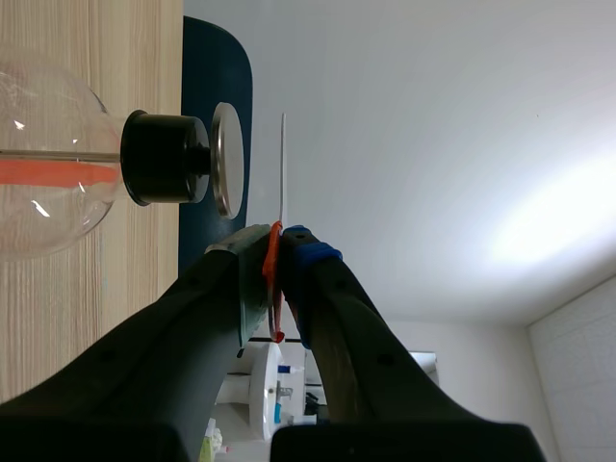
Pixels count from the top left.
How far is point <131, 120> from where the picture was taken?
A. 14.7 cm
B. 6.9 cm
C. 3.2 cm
A.
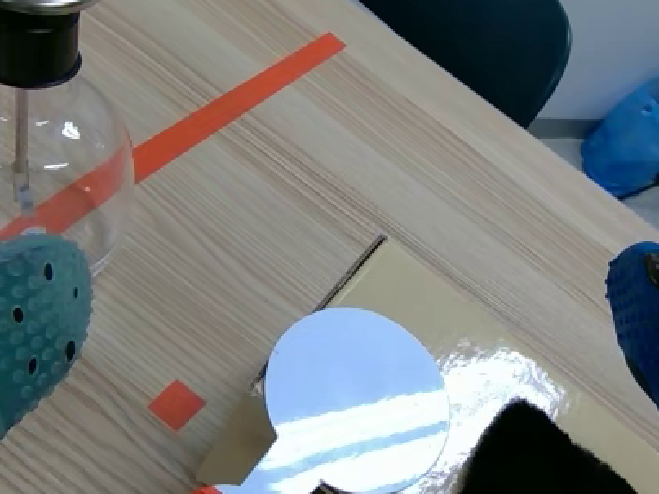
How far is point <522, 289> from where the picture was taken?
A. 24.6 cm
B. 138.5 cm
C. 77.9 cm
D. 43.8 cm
D.
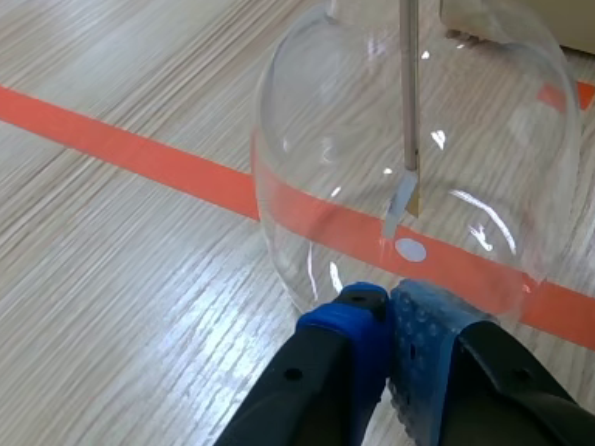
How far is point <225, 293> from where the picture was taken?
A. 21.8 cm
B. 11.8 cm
A.
